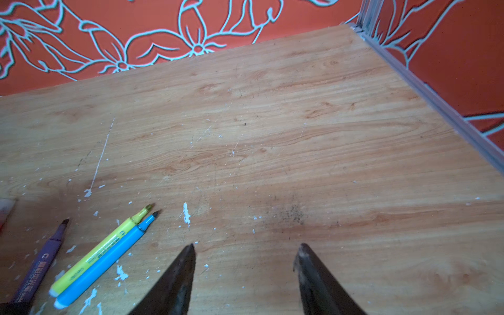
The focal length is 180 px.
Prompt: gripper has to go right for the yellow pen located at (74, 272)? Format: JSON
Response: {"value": false}

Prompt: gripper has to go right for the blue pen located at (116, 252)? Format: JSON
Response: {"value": false}

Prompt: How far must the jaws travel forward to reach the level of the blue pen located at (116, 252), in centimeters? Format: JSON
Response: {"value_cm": 7.6}

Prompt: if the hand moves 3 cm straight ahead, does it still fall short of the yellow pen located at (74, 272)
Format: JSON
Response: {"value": true}

